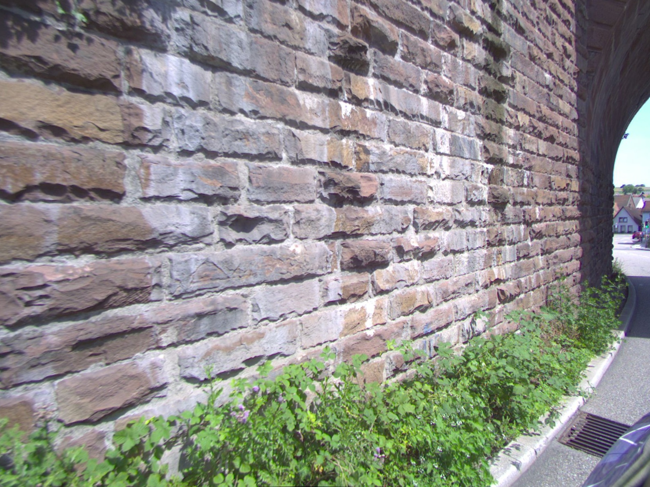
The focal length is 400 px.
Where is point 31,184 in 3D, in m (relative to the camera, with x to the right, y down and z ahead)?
(-1.00, -0.19, 1.33)

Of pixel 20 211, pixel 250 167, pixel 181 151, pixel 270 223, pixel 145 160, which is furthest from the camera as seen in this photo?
pixel 270 223

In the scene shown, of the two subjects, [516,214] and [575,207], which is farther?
[575,207]

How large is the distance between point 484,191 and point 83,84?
3443 millimetres

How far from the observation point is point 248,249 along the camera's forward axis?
6.31 ft

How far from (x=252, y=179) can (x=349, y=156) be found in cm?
76

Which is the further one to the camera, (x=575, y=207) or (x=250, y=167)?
(x=575, y=207)

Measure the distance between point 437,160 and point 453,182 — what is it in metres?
0.31

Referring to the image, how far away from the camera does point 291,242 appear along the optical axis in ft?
7.30

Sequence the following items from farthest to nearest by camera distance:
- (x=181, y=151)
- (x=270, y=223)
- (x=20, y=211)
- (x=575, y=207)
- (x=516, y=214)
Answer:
(x=575, y=207), (x=516, y=214), (x=270, y=223), (x=181, y=151), (x=20, y=211)

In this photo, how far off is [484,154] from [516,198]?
0.88 m

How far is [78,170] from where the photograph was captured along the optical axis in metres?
1.39

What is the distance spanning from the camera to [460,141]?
358 centimetres

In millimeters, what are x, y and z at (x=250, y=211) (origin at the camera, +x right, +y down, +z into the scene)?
(-355, -147, 1891)

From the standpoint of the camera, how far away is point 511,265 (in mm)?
4520

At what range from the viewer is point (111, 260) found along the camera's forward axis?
148 cm

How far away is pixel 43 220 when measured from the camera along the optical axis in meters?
1.35

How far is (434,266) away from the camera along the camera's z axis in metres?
3.30

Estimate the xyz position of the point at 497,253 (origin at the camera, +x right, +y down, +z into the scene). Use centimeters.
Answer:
(178, 10, 426)

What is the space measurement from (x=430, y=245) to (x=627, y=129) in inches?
581

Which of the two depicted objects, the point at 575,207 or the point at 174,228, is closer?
the point at 174,228

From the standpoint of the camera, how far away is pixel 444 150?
133 inches

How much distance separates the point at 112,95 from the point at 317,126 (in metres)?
1.15
